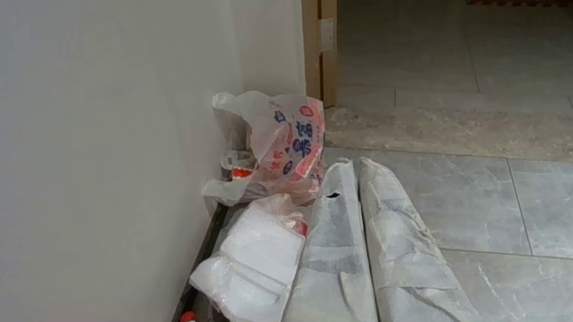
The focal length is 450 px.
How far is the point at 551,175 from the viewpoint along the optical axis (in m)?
1.207

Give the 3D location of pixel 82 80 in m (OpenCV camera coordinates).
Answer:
(-0.254, -0.099, 0.588)

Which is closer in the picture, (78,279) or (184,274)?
(78,279)

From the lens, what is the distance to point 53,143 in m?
0.539

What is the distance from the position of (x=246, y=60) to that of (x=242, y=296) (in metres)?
0.646

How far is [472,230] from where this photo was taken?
1.079 meters

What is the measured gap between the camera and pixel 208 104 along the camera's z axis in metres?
1.039

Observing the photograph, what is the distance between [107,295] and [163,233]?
20.3cm

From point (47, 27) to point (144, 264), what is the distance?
1.354 ft

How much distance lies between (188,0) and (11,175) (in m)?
0.537

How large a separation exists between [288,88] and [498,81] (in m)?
0.848

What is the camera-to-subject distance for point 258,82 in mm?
1260

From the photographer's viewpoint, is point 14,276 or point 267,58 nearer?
point 14,276

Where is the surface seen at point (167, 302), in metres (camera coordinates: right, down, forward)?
(-0.232, 0.280, 0.880)

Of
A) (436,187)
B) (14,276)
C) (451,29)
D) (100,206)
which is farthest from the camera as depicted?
(451,29)

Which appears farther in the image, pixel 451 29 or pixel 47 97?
pixel 451 29

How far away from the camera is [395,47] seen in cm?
186.9

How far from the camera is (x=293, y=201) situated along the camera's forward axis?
1116mm

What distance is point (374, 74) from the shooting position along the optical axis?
5.597ft

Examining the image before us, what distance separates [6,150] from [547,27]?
213.1cm

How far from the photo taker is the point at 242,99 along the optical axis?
3.686 ft

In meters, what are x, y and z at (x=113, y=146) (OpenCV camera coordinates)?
(-0.248, -0.019, 0.666)

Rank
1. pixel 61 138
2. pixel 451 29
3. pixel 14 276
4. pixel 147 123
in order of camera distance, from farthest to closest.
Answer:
pixel 451 29 → pixel 147 123 → pixel 61 138 → pixel 14 276
